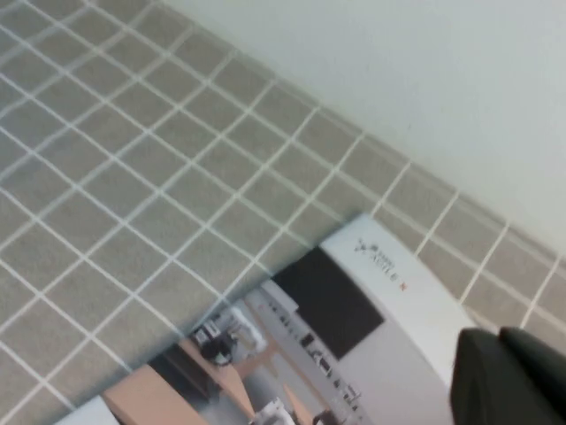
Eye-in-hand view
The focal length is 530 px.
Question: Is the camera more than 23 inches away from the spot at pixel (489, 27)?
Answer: no

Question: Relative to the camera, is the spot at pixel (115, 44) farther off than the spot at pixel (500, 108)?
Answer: yes

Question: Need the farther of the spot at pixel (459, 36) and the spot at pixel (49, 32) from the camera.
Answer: The farther one is the spot at pixel (49, 32).

